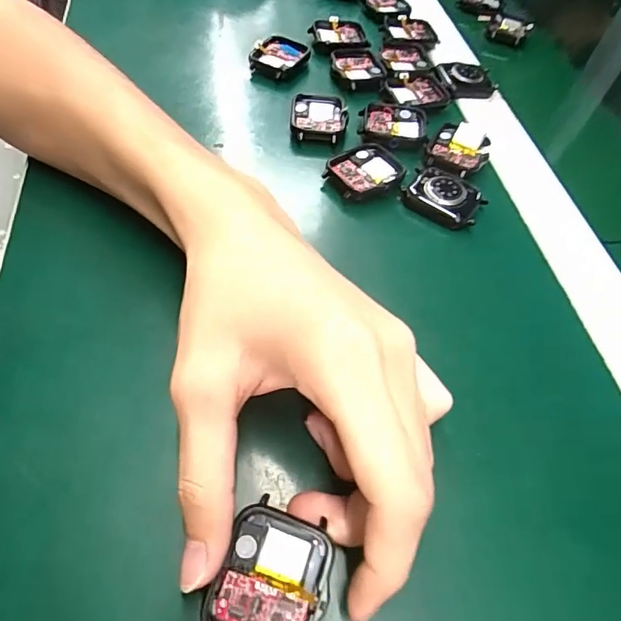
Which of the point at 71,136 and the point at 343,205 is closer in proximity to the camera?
the point at 71,136

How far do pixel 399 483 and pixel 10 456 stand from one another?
0.150m

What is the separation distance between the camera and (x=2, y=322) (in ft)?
0.711

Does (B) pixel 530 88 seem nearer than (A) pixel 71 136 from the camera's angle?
No

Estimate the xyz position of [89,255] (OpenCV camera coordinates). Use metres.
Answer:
(-0.117, -0.029, 0.242)

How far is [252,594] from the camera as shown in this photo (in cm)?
15.7

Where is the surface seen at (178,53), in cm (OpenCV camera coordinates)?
(-10.5, -20.5, 36.5)

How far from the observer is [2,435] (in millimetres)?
182

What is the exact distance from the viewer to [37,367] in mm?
200

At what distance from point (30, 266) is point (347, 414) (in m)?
0.195

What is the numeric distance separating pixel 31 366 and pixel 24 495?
2.17 inches

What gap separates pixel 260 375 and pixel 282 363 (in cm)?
1.4

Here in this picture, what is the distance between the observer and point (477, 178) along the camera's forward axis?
29.4cm

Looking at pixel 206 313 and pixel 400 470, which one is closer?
pixel 400 470

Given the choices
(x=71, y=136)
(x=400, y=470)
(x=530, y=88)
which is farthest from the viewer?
(x=530, y=88)

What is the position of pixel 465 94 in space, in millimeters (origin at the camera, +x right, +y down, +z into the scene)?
(119, -167, 353)

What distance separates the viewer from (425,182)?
0.283m

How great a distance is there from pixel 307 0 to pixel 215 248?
0.371m

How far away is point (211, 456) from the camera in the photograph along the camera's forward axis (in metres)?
0.157

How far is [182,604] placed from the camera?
0.548 ft

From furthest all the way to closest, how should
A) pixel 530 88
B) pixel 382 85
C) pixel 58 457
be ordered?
1. pixel 530 88
2. pixel 382 85
3. pixel 58 457

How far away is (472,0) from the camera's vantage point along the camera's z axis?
17.84 inches

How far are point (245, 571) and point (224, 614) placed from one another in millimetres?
14
